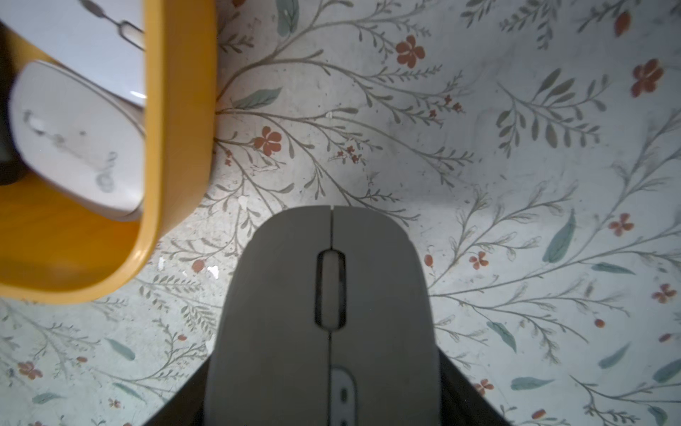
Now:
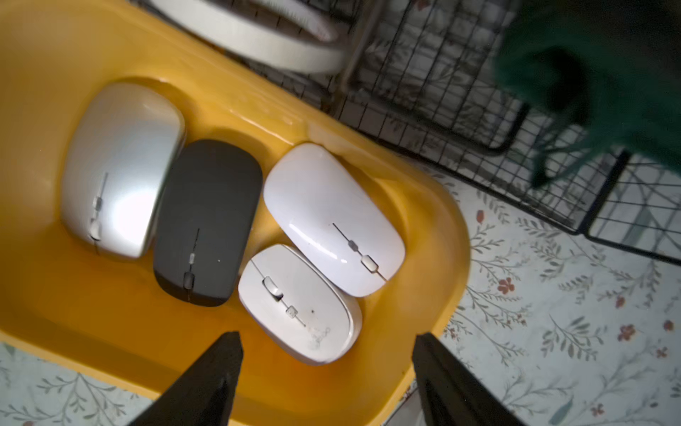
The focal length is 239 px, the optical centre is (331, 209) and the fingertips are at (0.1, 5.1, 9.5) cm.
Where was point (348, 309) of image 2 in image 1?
[137, 121]
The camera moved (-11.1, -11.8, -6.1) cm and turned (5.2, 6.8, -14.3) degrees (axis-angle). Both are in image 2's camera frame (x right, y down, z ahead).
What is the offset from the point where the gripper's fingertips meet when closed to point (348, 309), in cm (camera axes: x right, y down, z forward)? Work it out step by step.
Match in image 1: (137, 121)
Lens distortion: small
Without the rotation = (137, 121) rotated by (-5.2, -6.8, 14.3) degrees = (123, 86)
Shift in x = 123 - 348 = -225 px
Pixels from centre = 123 - 331 = -208 px
Depth = (focal length × move right - pixels from centre × move ahead) / shift = (239 × (-11.1) - (-208) × (-6.1)) / (-225) = (-2652.9 - 1268.8) / (-225) = -3921.7 / (-225) = 17.4 cm
Right of the camera ≈ 1.2 cm
Down from the camera ≈ 6.8 cm
Offset = (right, down, depth) - fingertips = (1.2, 6.8, 17.4) - (0.1, 5.1, 9.5) = (1.1, 1.7, 7.9) cm
Is that point where the fingertips would close? no
